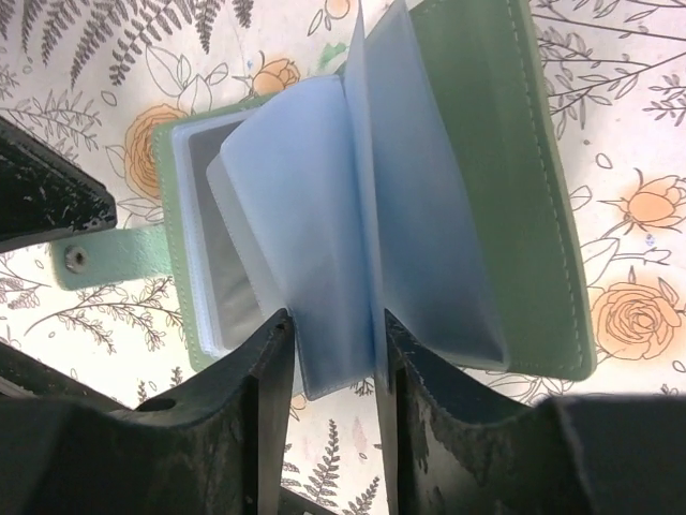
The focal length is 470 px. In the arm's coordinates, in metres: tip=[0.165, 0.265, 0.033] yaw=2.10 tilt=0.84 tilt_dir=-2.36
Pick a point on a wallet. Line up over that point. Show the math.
Wallet: at (363, 193)
Where the gripper would land: (333, 319)
Offset right in the picture ≈ 0.012 m
Offset up in the picture ≈ 0.040 m
Picture right, in the arm's axes = (cos(yaw), sin(yaw)) = (cos(2.10), sin(2.10)) = (-0.505, 0.863)
Picture up, in the arm's axes = (-sin(yaw), cos(yaw)) = (-0.863, -0.505)
Move = offset right × picture right + offset up × picture up = 0.012 × (-0.505, 0.863) + 0.040 × (-0.863, -0.505) = (-0.041, -0.010) m
Target = tip + move = (0.165, 0.265) + (-0.041, -0.010) = (0.124, 0.255) m
Length of the move = √((-0.041)² + (-0.010)²) = 0.042 m
Lined up to begin with (within 0.02 m)? 0.042 ≥ 0.02, so no
